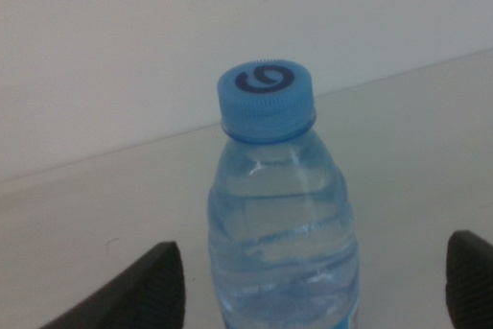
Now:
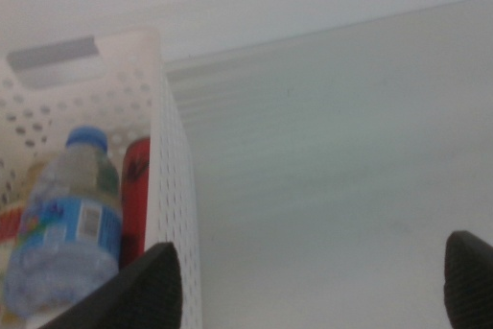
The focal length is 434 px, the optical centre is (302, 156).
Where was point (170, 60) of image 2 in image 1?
out of view
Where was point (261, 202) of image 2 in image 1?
out of view
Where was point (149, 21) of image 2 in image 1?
out of view
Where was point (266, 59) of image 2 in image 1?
[87, 183]
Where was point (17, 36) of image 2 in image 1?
out of view
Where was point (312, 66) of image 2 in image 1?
[159, 190]
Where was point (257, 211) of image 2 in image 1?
out of view
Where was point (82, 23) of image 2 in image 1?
out of view
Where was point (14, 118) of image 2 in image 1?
out of view
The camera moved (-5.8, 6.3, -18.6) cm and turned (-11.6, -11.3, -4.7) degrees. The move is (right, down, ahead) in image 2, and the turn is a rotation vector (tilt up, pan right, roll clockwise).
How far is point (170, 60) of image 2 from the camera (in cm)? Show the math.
Same point in image 1: out of view, so can't triangulate
Depth ~ 60.6 cm
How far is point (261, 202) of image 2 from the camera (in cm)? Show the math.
Same point in image 1: out of view, so can't triangulate
Depth ~ 41.4 cm
